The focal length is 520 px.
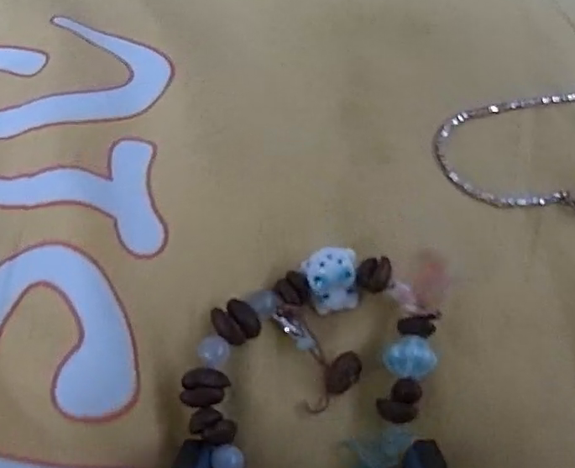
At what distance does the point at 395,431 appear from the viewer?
111 mm

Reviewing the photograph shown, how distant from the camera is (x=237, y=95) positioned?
16.8 centimetres

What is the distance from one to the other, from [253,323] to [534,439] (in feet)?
0.26

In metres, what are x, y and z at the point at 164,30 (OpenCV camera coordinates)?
(-0.047, -0.079, 0.184)

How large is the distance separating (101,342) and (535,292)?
120 mm

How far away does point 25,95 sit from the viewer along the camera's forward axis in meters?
0.15

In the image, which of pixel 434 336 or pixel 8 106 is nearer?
pixel 434 336

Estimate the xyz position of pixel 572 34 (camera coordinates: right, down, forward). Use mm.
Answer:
(148, -113, 231)

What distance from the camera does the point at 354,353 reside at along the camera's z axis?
12.2 cm

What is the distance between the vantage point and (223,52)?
0.593ft

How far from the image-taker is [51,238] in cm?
12.7

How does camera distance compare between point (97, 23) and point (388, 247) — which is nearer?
point (388, 247)

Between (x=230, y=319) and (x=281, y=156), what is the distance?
5.7 centimetres

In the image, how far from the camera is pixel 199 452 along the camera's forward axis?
98 millimetres

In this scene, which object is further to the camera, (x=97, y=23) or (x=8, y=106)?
(x=97, y=23)

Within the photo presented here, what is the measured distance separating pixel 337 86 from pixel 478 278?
83mm

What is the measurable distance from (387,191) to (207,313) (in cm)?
6.6

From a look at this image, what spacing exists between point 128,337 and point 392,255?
73 mm

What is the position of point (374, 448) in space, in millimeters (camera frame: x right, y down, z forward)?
(20, 48, 108)

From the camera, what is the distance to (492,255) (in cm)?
14.4

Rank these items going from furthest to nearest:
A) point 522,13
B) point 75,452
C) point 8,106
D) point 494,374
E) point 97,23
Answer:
1. point 522,13
2. point 97,23
3. point 8,106
4. point 494,374
5. point 75,452

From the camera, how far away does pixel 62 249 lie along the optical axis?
125mm

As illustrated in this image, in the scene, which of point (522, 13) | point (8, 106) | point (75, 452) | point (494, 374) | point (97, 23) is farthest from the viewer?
point (522, 13)
